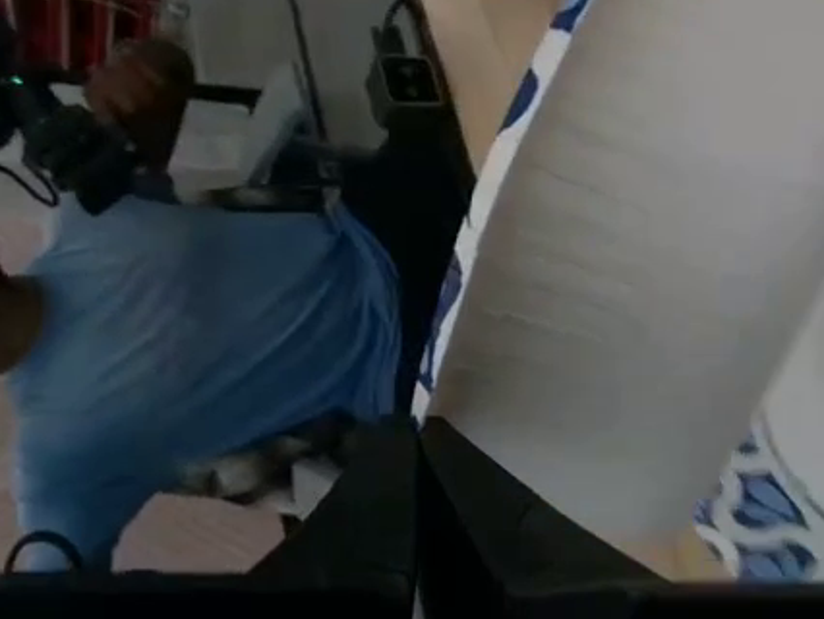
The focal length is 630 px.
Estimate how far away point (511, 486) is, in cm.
7.5
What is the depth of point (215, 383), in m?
0.933
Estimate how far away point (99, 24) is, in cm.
414.8
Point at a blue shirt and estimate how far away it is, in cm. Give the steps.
Position in the image: (221, 331)
Endpoints: (10, 377), (393, 396)
Size in pixels = √((393 - 10)² + (396 - 377)²) = 383 px
Actual size ≈ 58.2 cm
Distance = focal length × actual size / size in pixels = 630 × 58.2 / 383 = 95.7 cm
